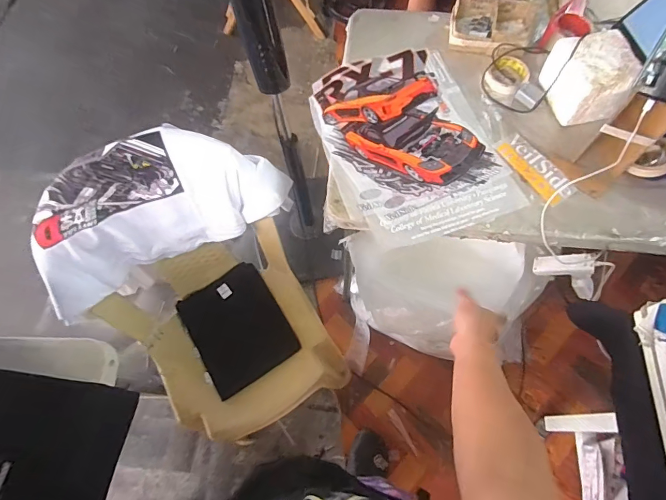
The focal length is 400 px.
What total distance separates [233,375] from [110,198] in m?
0.485

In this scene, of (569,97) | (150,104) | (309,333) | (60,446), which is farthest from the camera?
(150,104)

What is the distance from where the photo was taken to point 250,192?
2.922 ft

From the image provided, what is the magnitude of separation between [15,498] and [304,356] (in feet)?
1.801

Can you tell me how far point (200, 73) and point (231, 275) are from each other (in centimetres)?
147.0

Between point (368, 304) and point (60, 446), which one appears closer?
point (60, 446)

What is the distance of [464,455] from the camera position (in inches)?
16.51

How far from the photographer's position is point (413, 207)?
779mm

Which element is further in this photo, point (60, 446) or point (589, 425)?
point (589, 425)

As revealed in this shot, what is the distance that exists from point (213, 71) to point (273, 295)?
1.548m

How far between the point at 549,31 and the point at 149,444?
1.685 metres

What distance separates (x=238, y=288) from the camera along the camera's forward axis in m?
1.083

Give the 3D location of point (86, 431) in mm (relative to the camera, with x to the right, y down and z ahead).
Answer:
(-406, 301, 701)

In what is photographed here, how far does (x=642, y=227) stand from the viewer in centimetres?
75.1

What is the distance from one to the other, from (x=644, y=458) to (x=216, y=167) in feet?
2.807

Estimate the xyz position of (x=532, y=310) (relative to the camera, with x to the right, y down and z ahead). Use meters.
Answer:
(0.821, 0.249, 1.600)

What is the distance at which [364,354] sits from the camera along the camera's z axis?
1.433 m

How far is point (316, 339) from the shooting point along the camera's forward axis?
1008mm

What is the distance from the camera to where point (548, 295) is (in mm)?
1575

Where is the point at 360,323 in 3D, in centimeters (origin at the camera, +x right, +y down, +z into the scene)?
(10.2, 26.8, 146.6)

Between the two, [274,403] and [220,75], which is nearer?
[274,403]

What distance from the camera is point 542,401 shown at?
134.4 centimetres

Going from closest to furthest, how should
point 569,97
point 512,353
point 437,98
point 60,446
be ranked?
1. point 60,446
2. point 569,97
3. point 437,98
4. point 512,353
